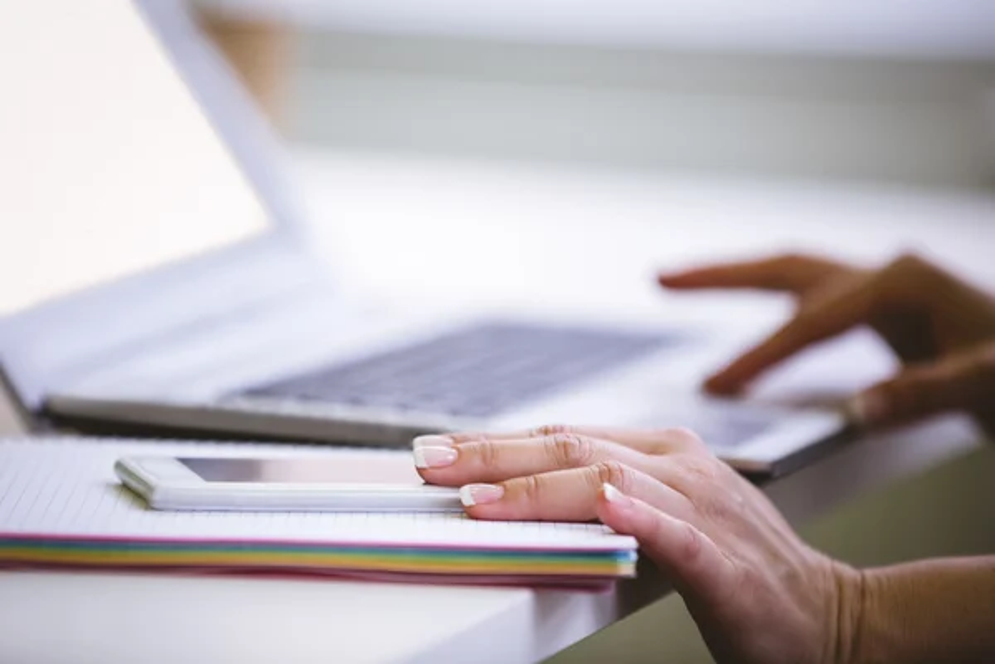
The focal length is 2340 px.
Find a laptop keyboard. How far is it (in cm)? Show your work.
Position in the image: (471, 371)
Edge pixels: (242, 394), (677, 341)
Apparent size = √((677 - 242)² + (394 - 341)²) = 438 px
Real size ≈ 18.7 cm
Depth = focal length × real size / apparent size = 2340 × 18.7 / 438 = 99.9 cm
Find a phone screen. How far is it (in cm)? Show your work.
Position in the image: (307, 470)
Edge pixels: (178, 460), (417, 473)
Apparent size = √((417 - 178)² + (473 - 460)²) = 239 px
Real size ≈ 7.8 cm
Depth = focal length × real size / apparent size = 2340 × 7.8 / 239 = 76.4 cm
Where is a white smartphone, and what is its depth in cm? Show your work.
Position in the image: (281, 485)
Edge pixels: (115, 472), (456, 492)
Apparent size = √((456 - 115)² + (492 - 472)²) = 342 px
Real size ≈ 10.8 cm
Depth = focal length × real size / apparent size = 2340 × 10.8 / 342 = 73.9 cm
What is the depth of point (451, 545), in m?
0.697
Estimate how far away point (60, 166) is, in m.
0.973
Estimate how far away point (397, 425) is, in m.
0.878
